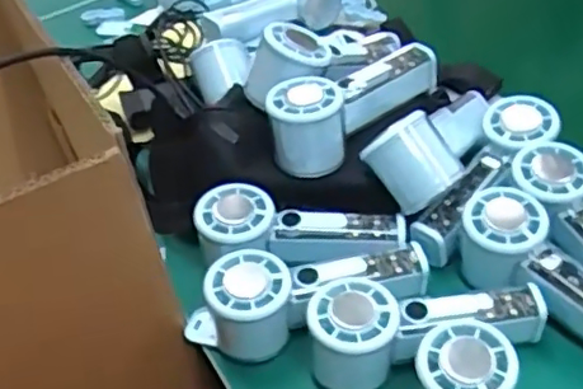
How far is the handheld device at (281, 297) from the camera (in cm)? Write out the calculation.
Edge pixels: (203, 297), (427, 287)
Physical size ~ 15.7 cm
Apparent size = sqrt((427 - 203)**2 + (297 - 287)**2) = 224 px
Focal length ~ 730 px
Distance from the camera = focal length * physical size / apparent size = 730 * 15.7 / 224 = 51.2 cm
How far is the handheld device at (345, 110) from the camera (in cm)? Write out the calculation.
Edge pixels: (272, 137), (436, 88)
Physical size ~ 13.6 cm
Apparent size = sqrt((436 - 272)**2 + (137 - 88)**2) = 171 px
Distance from the camera = focal length * physical size / apparent size = 730 * 13.6 / 171 = 58.1 cm
